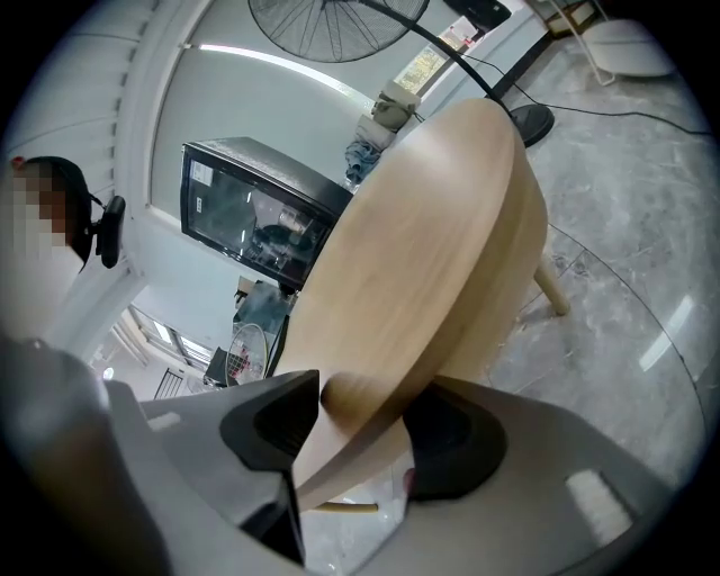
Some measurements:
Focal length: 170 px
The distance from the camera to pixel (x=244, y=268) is 1503 millimeters.
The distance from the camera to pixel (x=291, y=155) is 1093 millimeters.
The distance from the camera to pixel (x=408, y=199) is 112 millimeters.
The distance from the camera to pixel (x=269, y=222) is 528 millimeters.
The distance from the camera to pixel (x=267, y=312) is 1386 millimeters.
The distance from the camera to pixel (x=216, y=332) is 2252 millimeters.
